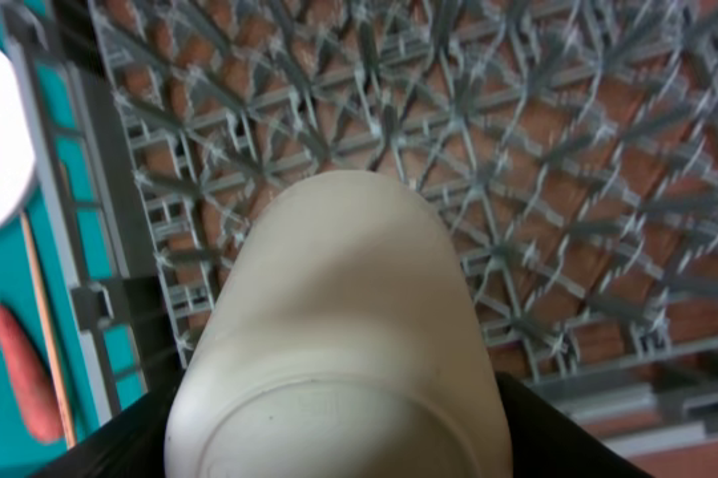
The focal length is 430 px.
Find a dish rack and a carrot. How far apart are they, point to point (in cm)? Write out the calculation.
Dish rack: pixel (563, 113), depth ≈ 30.2 cm
Carrot: pixel (25, 369), depth ≈ 35.4 cm
Difference in the image plane ≈ 46.1 cm
Depth difference = 35.4 − 30.2 = 5.2 cm
Straight-line distance = √(difference in the image plane² + depth difference²) = √(46.1² + 5.2²) = 46.4 cm
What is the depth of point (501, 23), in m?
0.303
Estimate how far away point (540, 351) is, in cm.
30.6
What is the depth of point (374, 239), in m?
0.087
